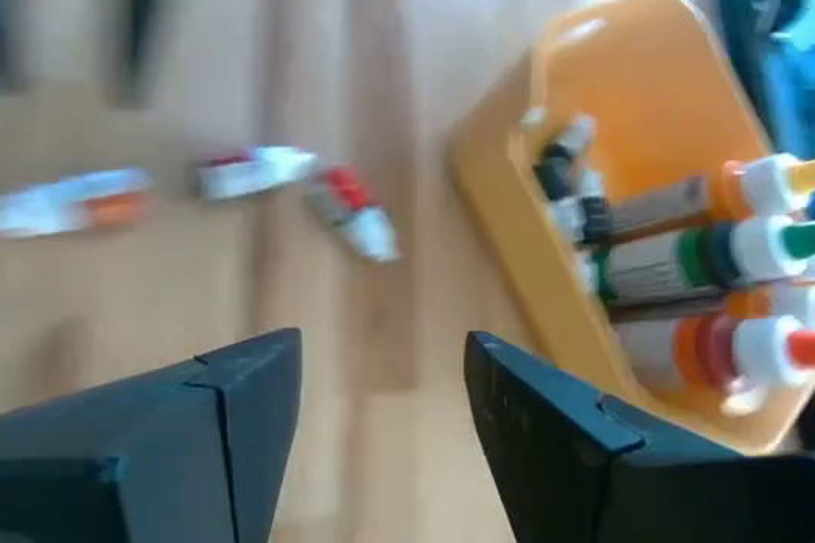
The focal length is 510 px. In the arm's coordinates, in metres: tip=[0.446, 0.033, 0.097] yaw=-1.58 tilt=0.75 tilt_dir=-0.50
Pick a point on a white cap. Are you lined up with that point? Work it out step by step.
White cap: pixel (762, 257)
Spot straight below the gripper: (263, 377)
Error right in the image ≈ 0.190 m
Error up in the image ≈ 0.050 m
Image right, in the arm's axes = (cos(yaw), sin(yaw)) = (cos(-1.58), sin(-1.58)) = (-0.009, -1.000)
Image up, in the arm's axes = (-sin(yaw), cos(yaw)) = (1.000, -0.009)
Move = error right * image right + error up * image up = 0.190 * (-0.009, -1.000) + 0.050 * (1.000, -0.009) = (0.048, -0.190) m
Target = tip + move = (0.446, 0.033) + (0.048, -0.190) = (0.494, -0.157) m
Distance to move = sqrt(0.048^2 + (-0.190)^2) = 0.196 m
Lined up (within 0.02 m)? 0.196 >= 0.02, so no
